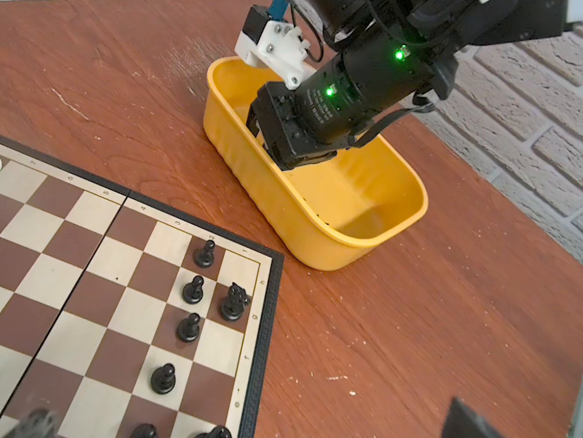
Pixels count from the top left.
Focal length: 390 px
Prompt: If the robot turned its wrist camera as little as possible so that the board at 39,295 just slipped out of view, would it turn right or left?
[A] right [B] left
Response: A

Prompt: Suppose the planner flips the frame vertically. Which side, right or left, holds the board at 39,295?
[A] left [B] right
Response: A

